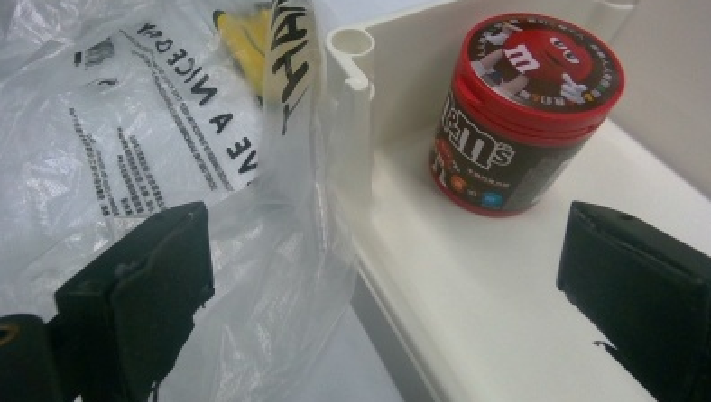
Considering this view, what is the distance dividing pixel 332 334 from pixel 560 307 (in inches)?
4.10

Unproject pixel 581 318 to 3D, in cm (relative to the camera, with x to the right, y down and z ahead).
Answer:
(10.2, 5.3, 17.8)

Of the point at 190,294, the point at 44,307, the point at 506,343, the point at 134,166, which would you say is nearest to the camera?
the point at 190,294

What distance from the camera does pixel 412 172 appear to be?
214 millimetres

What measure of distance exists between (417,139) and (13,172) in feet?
0.676

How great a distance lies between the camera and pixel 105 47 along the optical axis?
0.254 metres

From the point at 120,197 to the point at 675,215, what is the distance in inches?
11.45

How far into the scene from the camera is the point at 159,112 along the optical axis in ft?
0.747

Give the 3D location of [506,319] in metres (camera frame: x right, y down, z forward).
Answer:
(0.067, 0.053, 0.175)

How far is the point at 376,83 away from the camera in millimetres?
180

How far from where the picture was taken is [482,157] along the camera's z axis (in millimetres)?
170

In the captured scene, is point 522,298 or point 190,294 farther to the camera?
point 522,298

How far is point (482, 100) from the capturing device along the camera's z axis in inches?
5.93

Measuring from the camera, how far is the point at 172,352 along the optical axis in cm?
7.4

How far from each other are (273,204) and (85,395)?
11.0 cm

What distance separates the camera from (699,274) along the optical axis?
2.45 inches

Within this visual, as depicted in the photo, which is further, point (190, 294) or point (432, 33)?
point (432, 33)

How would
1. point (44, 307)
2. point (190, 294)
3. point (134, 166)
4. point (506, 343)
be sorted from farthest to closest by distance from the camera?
point (134, 166)
point (506, 343)
point (44, 307)
point (190, 294)

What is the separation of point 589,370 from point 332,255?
0.124 meters

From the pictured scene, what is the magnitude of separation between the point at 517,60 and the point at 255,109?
148mm

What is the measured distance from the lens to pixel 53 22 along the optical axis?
22.9 cm

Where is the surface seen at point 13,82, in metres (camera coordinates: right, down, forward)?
(-0.175, -0.061, 0.197)

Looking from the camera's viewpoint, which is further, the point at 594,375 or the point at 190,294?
the point at 594,375
